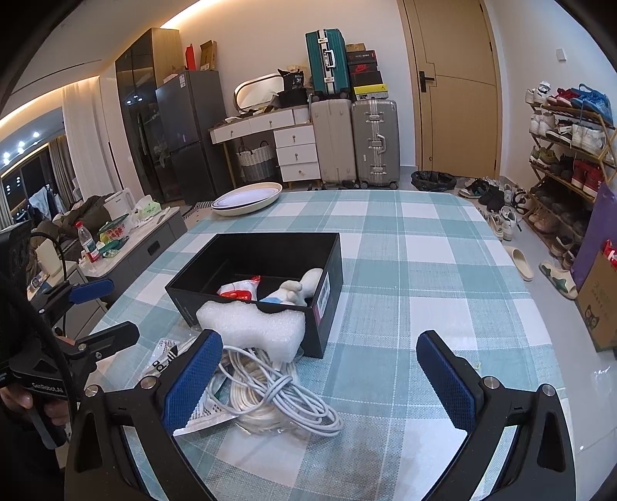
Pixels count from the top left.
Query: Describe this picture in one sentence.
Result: Black gripper jaws with blue pads reach over a checked tablecloth holding a black box, a bundle of white cable and a dish, in a room with suitcases and a shoe rack.
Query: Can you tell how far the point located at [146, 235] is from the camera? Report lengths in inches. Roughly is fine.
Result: 33
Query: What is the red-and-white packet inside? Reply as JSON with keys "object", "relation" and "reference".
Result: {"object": "red-and-white packet", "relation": "in", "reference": "black box"}
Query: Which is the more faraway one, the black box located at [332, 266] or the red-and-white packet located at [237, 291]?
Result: red-and-white packet
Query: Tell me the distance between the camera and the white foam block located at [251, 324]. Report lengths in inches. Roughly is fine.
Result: 7
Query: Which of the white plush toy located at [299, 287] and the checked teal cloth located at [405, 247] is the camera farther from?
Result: checked teal cloth
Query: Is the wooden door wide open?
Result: No, it's closed.
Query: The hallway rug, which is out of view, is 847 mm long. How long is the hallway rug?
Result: 847 mm
